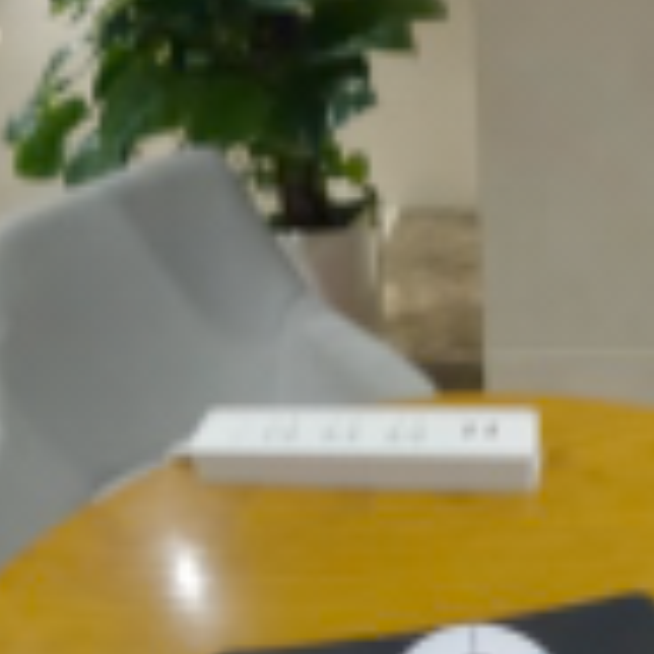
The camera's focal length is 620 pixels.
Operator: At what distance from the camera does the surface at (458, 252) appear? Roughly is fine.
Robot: 123 inches.
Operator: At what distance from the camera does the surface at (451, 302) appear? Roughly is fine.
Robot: 103 inches.
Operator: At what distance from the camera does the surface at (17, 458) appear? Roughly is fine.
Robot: 33 inches.
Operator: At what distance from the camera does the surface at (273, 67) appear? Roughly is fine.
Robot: 51 inches.
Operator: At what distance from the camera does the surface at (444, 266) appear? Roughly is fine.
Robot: 118 inches.
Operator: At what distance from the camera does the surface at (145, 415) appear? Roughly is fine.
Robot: 39 inches.
